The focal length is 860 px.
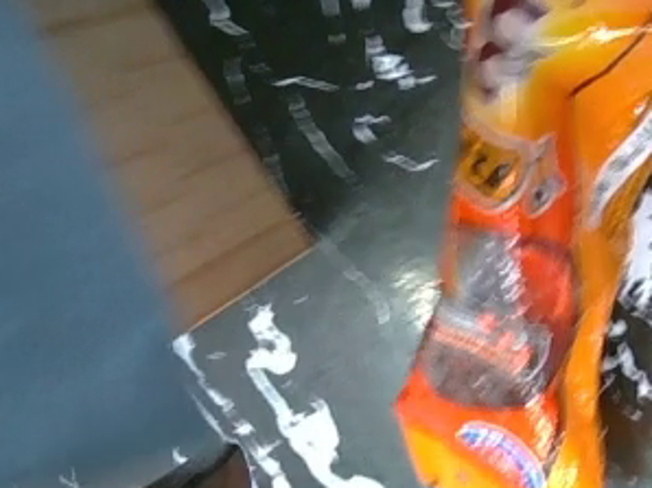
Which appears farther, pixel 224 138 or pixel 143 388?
pixel 224 138

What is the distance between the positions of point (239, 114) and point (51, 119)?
14.1 centimetres

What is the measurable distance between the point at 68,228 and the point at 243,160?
146 millimetres

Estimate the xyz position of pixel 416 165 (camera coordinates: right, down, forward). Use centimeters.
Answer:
(2.4, -2.0, 22.3)

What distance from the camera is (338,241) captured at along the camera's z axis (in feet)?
0.813

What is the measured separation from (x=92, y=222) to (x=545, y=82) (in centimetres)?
7.9

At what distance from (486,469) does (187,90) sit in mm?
130

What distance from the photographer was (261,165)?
25.3 centimetres

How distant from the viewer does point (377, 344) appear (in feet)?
0.834

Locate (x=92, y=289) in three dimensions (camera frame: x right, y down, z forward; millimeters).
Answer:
(-26, 6, 104)

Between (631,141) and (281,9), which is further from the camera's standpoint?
(281,9)

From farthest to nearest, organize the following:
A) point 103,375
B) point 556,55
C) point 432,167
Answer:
point 432,167 → point 556,55 → point 103,375

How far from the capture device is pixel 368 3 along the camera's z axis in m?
0.213

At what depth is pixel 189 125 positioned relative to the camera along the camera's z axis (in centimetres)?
24.4

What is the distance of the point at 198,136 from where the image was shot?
0.800 feet

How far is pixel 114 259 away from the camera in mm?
106

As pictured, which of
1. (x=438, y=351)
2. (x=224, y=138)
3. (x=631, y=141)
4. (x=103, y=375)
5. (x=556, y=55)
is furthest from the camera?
(x=224, y=138)

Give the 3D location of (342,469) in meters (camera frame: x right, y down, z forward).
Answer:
(0.005, 0.076, 0.285)

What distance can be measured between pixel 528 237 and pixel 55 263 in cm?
8.8

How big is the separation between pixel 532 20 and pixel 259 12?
0.346ft

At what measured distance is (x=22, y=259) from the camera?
103mm

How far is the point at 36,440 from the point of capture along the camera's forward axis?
3.72 inches
